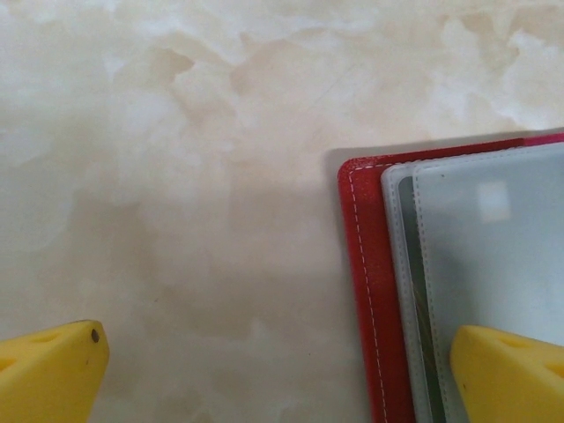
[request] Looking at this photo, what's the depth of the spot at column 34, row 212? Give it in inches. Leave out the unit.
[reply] 4.0
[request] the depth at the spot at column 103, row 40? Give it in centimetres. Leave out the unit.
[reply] 10.5
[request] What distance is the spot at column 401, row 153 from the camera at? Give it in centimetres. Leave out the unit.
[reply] 10.5
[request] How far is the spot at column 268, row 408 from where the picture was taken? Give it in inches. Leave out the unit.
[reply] 4.0
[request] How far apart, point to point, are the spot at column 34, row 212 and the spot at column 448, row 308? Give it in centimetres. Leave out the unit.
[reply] 12.3
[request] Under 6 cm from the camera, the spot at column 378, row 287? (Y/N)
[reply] N
